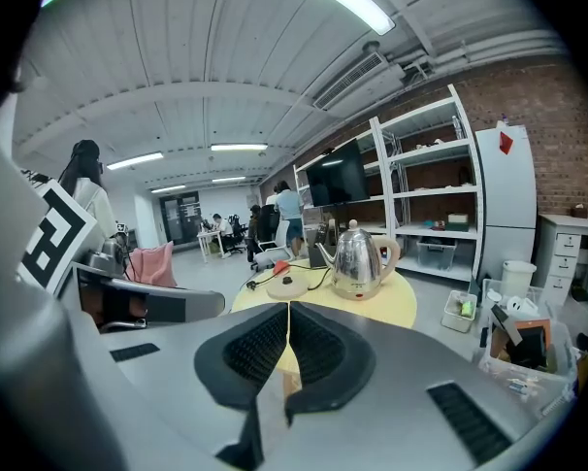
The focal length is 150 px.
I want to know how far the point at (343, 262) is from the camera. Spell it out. forty-one centimetres
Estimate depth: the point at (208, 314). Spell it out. twelve centimetres
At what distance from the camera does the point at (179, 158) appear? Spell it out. two hundred seventy-six centimetres
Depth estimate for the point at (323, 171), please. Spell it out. two hundred nine centimetres
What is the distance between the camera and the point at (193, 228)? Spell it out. five hundred four centimetres
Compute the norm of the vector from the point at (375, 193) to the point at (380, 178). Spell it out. twenty-eight centimetres
